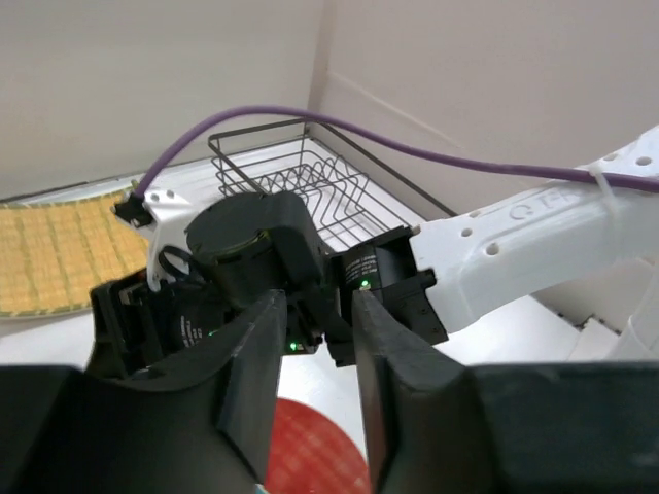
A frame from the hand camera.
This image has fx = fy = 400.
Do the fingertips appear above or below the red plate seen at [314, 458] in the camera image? The fingertips appear above the red plate seen at [314, 458] in the camera image.
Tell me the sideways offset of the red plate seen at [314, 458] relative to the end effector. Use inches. My estimate is 0.5 in to the left.
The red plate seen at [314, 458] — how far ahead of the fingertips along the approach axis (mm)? It's 13 mm.
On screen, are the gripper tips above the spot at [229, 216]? No.
